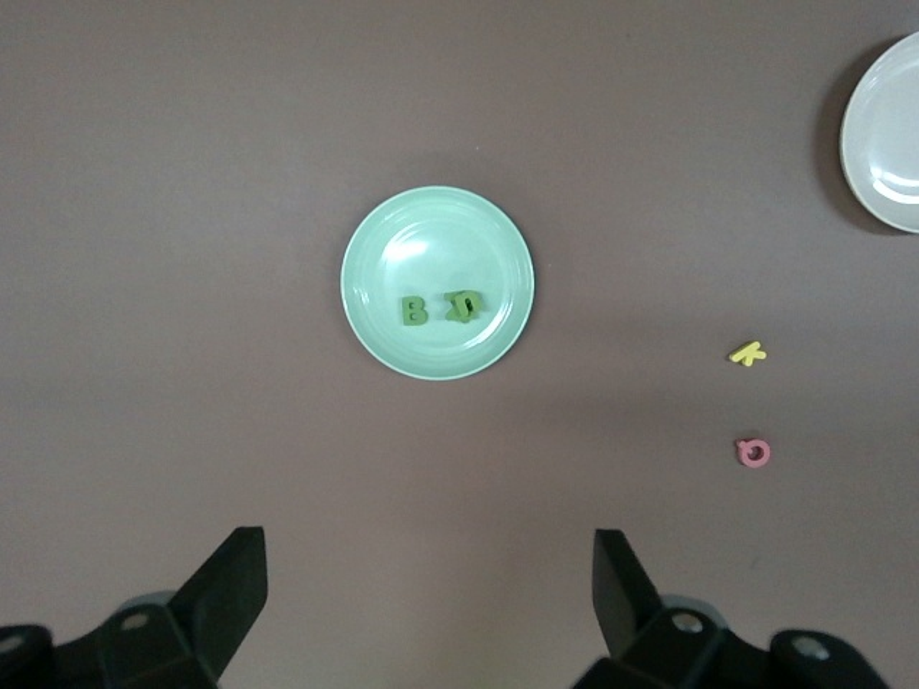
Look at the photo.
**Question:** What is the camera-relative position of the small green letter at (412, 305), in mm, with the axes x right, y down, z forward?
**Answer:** [-55, -49, 599]

